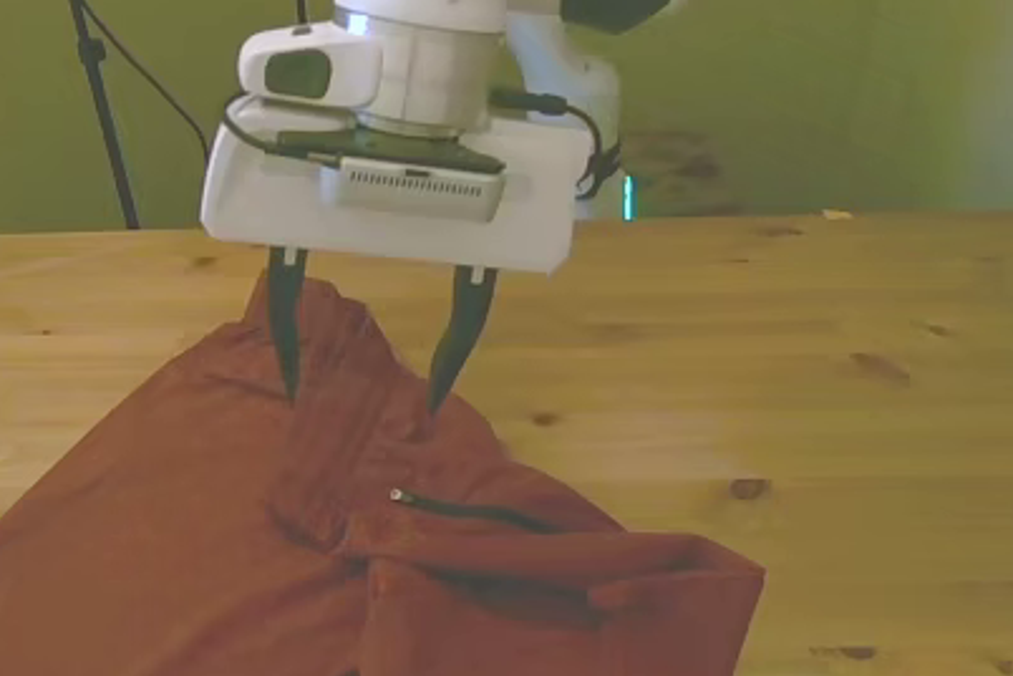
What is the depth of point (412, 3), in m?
0.457
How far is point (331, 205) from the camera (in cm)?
51.3
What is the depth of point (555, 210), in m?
0.533
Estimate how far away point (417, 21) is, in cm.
45.8
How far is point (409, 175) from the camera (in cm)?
51.6
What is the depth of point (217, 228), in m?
0.508
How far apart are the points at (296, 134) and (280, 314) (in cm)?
10.4
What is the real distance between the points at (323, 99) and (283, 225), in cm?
7.4
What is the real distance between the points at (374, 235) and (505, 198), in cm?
7.3
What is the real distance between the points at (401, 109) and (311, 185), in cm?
6.7
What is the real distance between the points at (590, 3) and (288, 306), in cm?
23.2
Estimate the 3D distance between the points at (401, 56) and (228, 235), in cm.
13.2
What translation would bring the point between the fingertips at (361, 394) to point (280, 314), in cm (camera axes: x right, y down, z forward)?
-4.2, -4.8, -4.0
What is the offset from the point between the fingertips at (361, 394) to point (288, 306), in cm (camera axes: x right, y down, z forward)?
-3.8, -5.3, -4.1
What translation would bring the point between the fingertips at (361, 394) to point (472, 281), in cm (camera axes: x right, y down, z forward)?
6.4, -6.7, -3.0
